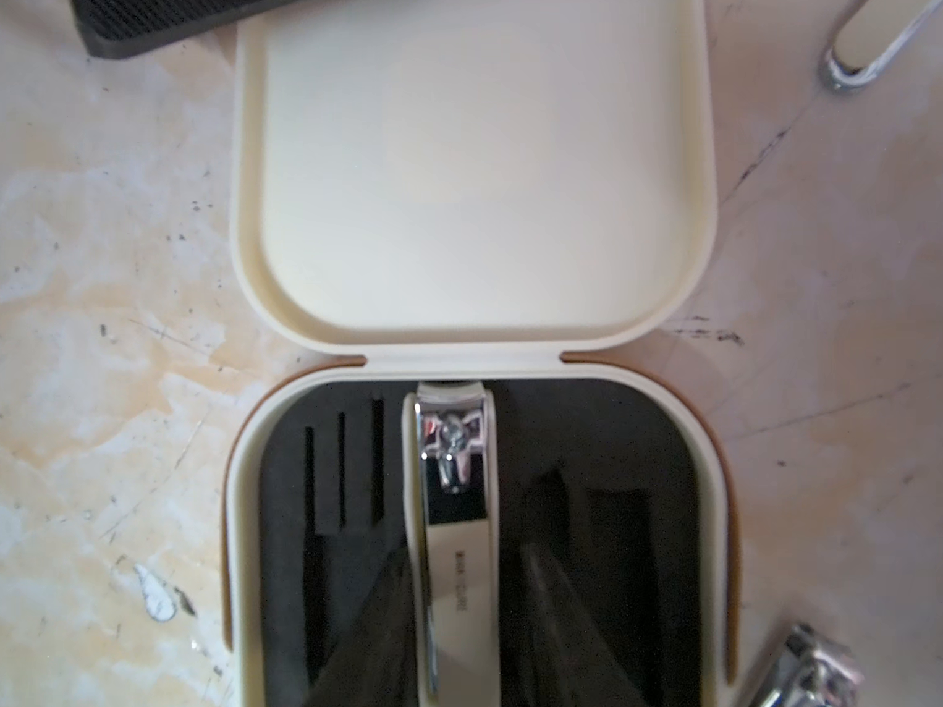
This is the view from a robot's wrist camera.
Relative to my fingertips, how far to the side is the stubby clipper near column 799, row 683? Give it in metres. right: 0.076 meters
Distance between end-effector fingertips and the open cream case near column 247, row 498? Give it in metres. 0.057 meters
The distance from the gripper fingertips to the large clipper near column 456, row 594 is what? Give it in metres. 0.004 meters
What is the depth value of the stubby clipper near column 799, row 683? Give it in metres. 0.094 meters
